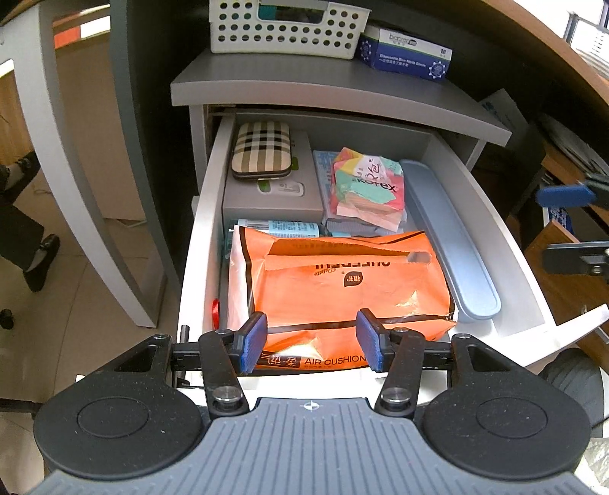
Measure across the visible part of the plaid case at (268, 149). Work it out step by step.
Physical span ~ 6.3 cm
Edge pixels: (232, 151), (291, 148)
Span in the image = sqrt((291 - 232)**2 + (151 - 148)**2) = 59 px
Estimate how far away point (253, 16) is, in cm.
25.8
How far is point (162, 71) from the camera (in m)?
0.269
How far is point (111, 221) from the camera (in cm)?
81.6
